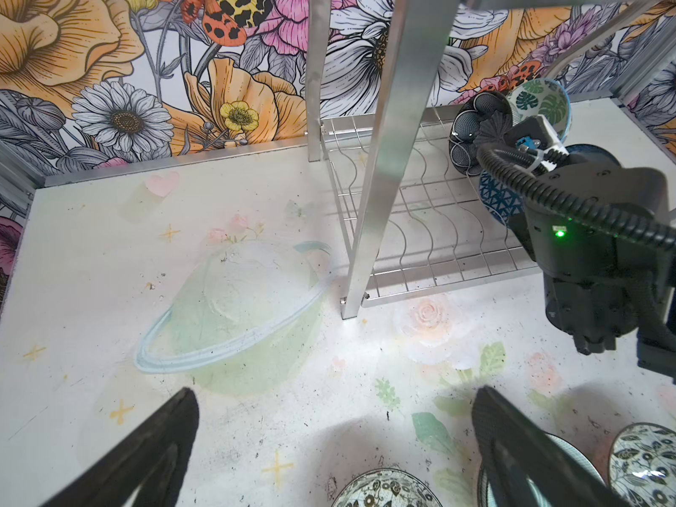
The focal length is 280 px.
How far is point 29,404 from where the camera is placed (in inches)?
12.75

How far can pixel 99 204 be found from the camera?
438 millimetres

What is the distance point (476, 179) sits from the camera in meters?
0.49

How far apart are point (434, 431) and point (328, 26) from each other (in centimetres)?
41.9

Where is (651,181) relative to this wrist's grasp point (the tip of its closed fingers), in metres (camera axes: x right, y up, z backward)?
(0.182, 0.087, -0.068)

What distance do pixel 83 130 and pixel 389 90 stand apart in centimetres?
53.5

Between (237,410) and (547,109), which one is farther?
(547,109)

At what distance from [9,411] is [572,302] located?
1.854 feet

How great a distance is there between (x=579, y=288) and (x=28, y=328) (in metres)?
0.58

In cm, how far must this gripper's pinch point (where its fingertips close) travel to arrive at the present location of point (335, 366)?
27.2

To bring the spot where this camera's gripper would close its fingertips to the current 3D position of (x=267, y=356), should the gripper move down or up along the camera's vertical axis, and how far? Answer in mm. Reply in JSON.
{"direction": "down", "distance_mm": 71}

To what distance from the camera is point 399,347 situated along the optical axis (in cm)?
36.8

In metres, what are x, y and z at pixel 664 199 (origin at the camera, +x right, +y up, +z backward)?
(0.190, 0.030, -0.165)

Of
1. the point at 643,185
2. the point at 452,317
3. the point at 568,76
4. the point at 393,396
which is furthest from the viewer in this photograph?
the point at 568,76

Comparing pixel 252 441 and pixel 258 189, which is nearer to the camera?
pixel 252 441

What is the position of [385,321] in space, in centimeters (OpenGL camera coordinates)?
(6.3, -8.3, -38.2)

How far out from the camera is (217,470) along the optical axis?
307mm

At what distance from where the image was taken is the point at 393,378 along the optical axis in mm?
353

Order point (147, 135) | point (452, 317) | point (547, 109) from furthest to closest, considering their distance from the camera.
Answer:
point (147, 135) → point (547, 109) → point (452, 317)

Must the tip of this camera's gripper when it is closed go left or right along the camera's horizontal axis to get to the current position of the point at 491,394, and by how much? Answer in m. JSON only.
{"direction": "right", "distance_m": 0.049}

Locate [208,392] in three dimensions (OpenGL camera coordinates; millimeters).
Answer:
(-152, -151, -337)

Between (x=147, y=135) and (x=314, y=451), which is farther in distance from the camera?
(x=147, y=135)

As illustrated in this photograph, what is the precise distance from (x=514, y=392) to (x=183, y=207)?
518mm

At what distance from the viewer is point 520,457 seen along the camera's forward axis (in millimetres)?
77

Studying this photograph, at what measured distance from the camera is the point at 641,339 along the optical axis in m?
0.18

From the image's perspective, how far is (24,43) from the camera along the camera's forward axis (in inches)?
13.00

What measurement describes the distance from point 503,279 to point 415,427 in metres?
0.23
